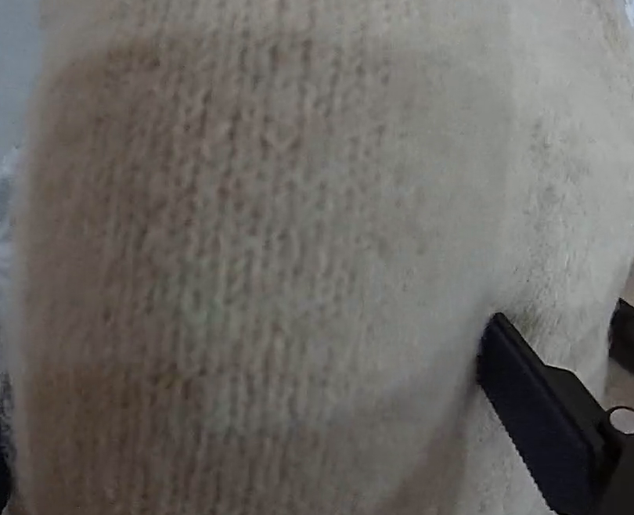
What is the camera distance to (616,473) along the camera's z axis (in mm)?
62

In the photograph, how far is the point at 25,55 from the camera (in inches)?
3.84

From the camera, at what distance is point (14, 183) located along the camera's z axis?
0.329ft

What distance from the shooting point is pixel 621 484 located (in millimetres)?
59

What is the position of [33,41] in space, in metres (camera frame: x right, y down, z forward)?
(-0.072, -0.053, 0.098)

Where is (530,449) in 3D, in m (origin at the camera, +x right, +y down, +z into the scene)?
(0.047, 0.043, 0.093)

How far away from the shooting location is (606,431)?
73 millimetres

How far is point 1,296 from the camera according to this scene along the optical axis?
10.2 centimetres

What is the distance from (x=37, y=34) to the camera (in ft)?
0.322

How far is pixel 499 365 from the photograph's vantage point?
4.30 inches

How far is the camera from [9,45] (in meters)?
0.095

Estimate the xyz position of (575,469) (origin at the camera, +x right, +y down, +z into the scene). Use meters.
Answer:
(0.048, 0.041, 0.074)
